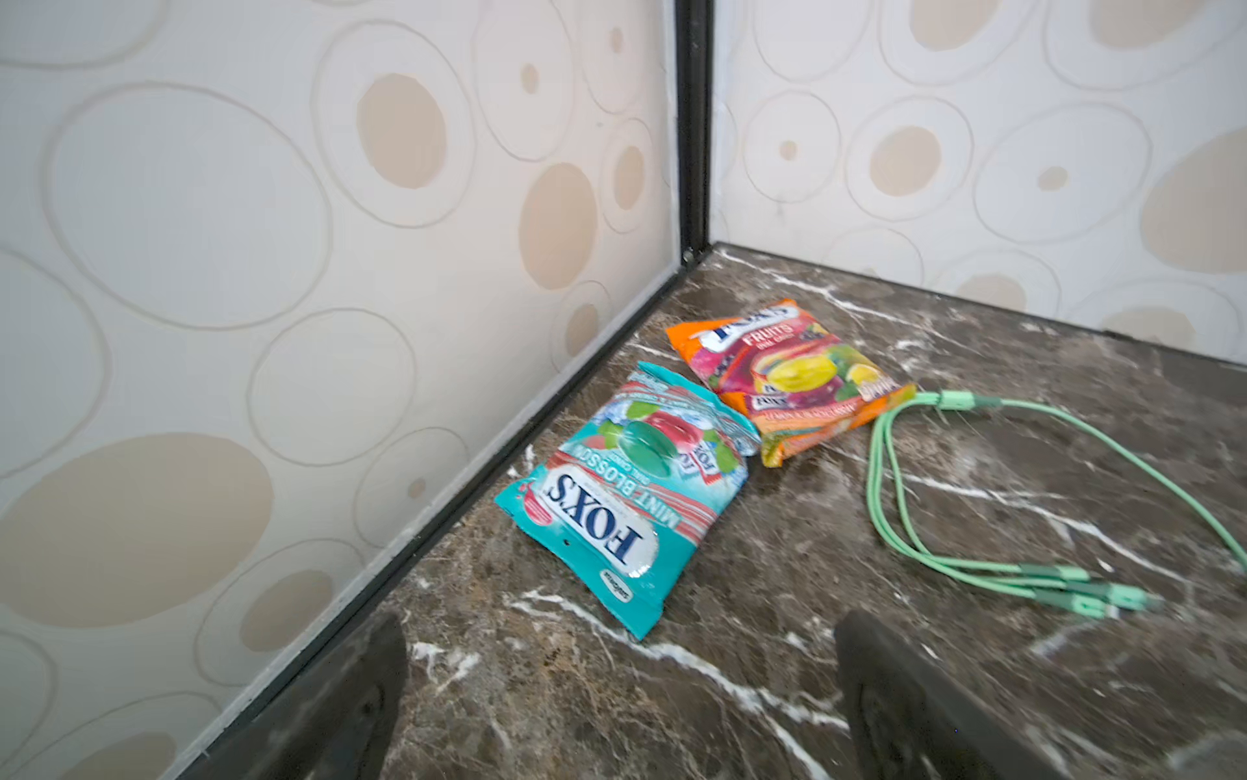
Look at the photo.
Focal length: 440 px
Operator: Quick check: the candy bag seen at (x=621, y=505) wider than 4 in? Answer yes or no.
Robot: yes
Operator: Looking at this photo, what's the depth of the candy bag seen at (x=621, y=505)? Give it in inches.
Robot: 11.3 in
